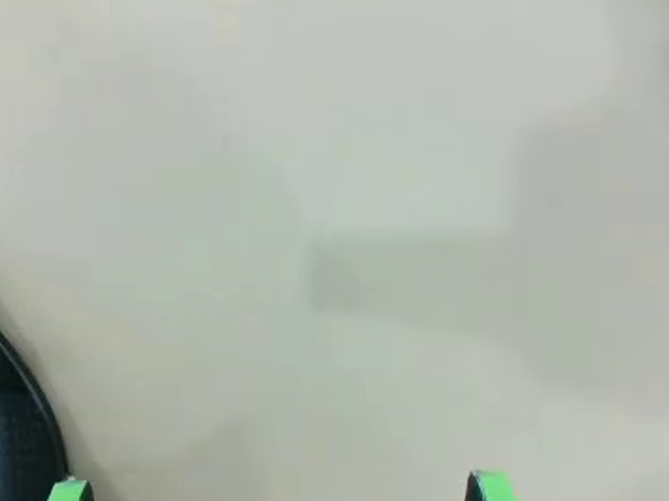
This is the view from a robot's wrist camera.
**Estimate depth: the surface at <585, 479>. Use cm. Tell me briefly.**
From the viewpoint of this photo, the surface at <585, 479> is 25.7 centimeters away.

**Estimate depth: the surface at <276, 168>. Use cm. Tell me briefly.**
From the viewpoint of this photo, the surface at <276, 168> is 26.3 centimeters away.

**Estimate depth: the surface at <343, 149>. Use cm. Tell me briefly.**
From the viewpoint of this photo, the surface at <343, 149> is 25.5 centimeters away.

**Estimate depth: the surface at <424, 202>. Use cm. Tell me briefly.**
From the viewpoint of this photo, the surface at <424, 202> is 25.2 centimeters away.

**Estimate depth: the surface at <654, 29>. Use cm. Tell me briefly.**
From the viewpoint of this photo, the surface at <654, 29> is 21.8 centimeters away.

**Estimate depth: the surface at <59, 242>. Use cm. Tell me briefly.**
From the viewpoint of this photo, the surface at <59, 242> is 29.4 centimeters away.

